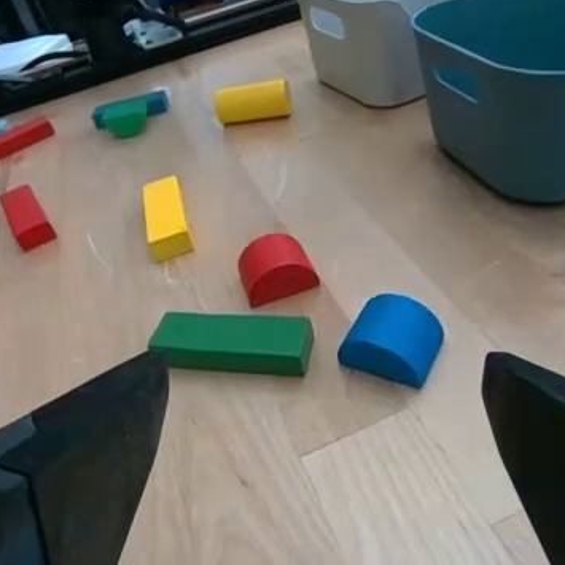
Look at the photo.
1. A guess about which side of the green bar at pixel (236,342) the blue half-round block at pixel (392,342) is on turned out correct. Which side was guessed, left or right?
right
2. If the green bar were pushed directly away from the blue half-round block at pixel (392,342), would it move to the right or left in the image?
left
